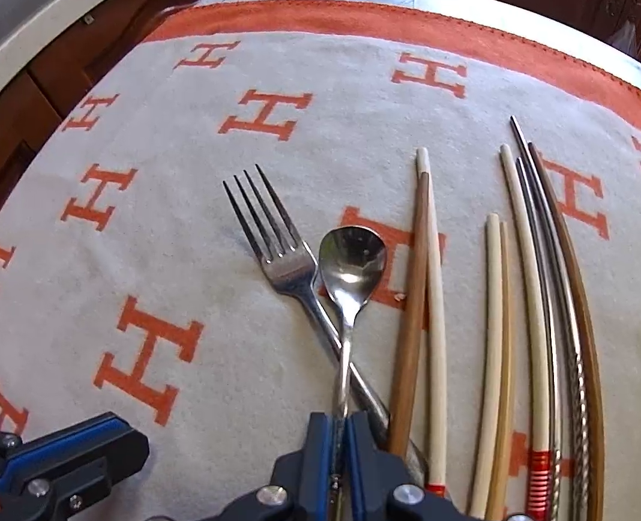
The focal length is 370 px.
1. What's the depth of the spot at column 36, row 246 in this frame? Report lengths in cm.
18.5
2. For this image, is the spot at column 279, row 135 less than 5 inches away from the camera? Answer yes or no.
No
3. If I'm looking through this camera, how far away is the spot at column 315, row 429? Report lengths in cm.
10.3
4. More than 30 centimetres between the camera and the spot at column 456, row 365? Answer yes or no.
No
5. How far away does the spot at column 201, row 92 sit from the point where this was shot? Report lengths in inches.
9.0
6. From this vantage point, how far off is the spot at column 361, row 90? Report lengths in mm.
208
